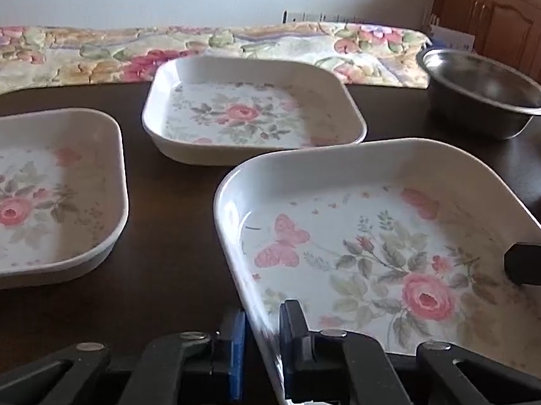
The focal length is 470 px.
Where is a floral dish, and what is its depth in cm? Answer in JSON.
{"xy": [208, 109], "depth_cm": 33.8}
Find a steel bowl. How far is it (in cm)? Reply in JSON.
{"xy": [472, 95], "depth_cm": 32.5}
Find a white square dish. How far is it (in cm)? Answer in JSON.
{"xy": [19, 200], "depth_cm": 23.8}
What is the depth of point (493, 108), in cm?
32.4
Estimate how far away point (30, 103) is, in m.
0.333
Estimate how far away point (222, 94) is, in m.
0.360
